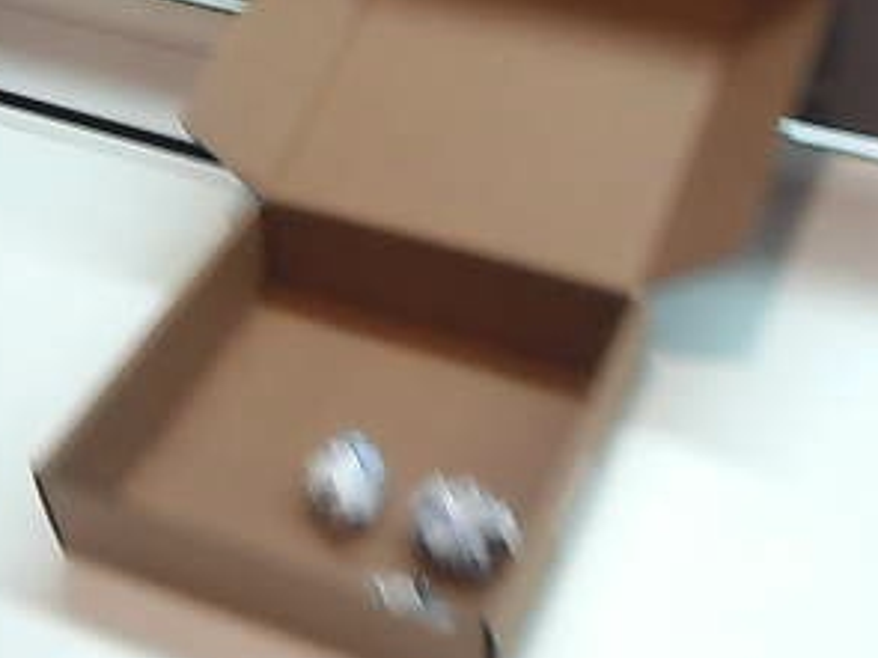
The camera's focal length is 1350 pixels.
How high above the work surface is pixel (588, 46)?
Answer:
10.0 centimeters.
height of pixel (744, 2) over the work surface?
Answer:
11.6 centimeters.
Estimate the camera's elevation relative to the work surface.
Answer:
49.5 centimeters.
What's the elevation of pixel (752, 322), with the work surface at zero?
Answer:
0.0 centimeters.
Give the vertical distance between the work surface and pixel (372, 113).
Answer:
7.7 centimeters.
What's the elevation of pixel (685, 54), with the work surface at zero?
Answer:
10.2 centimeters.
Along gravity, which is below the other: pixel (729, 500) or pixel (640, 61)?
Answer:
Pixel (729, 500).
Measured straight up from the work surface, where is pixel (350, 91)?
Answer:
8.1 centimeters.
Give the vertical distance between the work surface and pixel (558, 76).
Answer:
9.2 centimeters.
